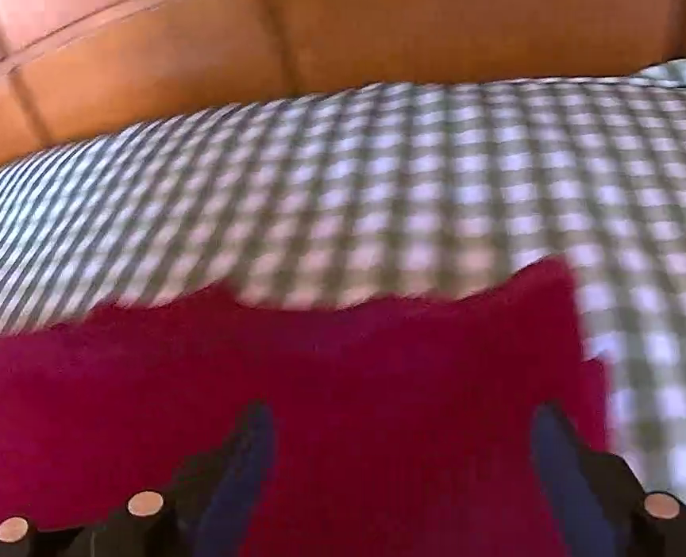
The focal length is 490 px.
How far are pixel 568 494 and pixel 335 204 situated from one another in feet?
0.85

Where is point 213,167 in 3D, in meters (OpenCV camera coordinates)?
(-0.107, -0.091, 0.386)

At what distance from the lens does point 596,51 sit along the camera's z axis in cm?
39.6

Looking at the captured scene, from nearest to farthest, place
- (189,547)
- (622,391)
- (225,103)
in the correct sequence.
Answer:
(189,547) → (622,391) → (225,103)

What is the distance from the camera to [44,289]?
1.110ft

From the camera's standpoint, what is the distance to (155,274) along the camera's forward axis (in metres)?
0.31

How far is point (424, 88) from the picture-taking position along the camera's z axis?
0.41 metres

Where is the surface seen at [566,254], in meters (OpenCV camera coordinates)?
(0.122, -0.014, 0.251)

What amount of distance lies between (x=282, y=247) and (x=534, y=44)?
31.6 cm

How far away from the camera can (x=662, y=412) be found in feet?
0.58

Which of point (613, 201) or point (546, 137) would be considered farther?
point (546, 137)

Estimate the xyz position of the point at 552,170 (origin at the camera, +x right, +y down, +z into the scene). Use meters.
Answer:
(0.137, -0.072, 0.300)

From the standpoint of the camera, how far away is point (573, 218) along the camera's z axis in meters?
0.27

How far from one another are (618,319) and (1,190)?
642 mm

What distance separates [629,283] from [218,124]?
1.229 feet

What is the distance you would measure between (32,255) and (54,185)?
0.11 metres

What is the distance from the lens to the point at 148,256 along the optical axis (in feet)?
1.08

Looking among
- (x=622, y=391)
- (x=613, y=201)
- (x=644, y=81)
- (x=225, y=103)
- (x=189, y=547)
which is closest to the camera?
(x=189, y=547)

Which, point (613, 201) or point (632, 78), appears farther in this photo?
point (632, 78)

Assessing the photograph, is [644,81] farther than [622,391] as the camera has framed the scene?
Yes

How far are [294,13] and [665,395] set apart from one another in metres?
0.44

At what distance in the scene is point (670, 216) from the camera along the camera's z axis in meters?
0.26

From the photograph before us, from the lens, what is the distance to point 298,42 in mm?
445
